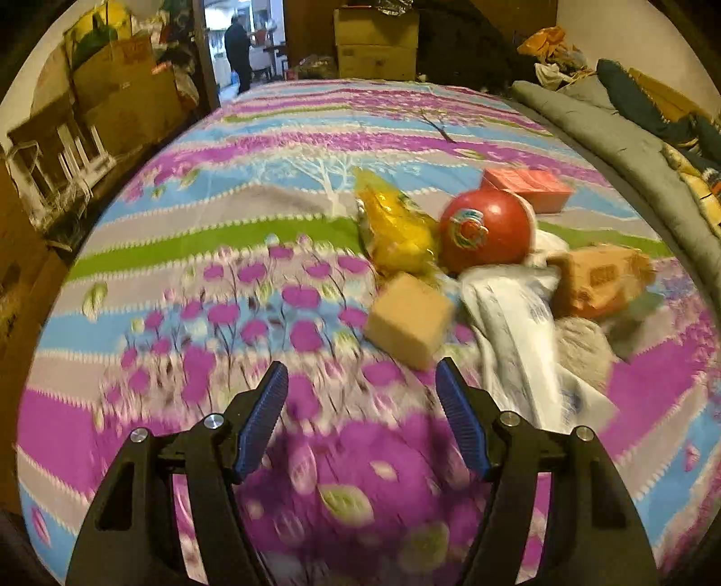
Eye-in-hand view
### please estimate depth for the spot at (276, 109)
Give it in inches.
about 20.3 in

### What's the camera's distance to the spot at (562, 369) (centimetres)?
about 12.0 cm

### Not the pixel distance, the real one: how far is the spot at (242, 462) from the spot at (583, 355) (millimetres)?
about 179 mm

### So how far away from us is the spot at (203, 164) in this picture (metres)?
about 0.329 m

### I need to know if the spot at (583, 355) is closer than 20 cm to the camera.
yes

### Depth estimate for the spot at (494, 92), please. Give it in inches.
about 43.7 in

